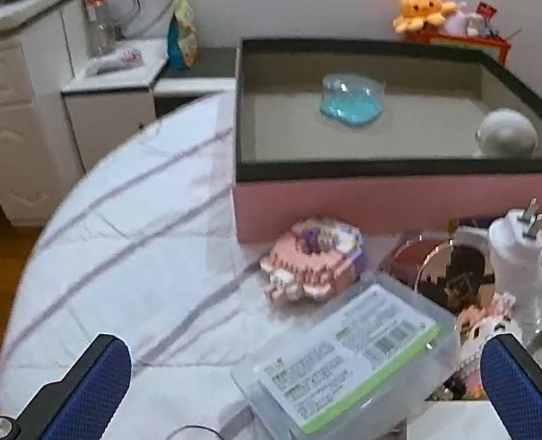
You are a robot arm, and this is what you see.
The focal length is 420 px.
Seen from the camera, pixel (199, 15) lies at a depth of 135 centimetres.
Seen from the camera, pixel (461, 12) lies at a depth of 114 centimetres.
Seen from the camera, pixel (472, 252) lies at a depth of 19 centimetres.
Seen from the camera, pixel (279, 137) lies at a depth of 36 centimetres.
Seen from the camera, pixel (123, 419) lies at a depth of 18 centimetres.
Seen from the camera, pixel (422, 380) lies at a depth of 16 centimetres.
